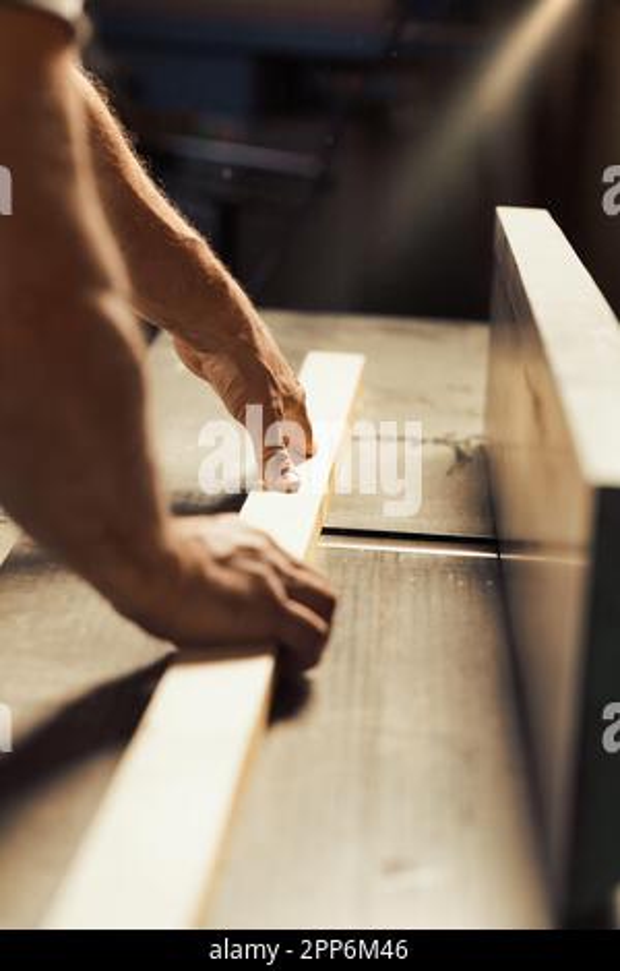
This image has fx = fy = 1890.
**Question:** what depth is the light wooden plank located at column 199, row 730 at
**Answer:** approx. 1.61 m

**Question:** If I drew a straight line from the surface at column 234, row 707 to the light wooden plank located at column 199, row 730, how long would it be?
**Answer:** approx. 0.04 m

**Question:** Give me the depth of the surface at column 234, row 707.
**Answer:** approx. 1.63 m

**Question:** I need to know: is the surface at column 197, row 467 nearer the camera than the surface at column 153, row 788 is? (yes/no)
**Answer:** no

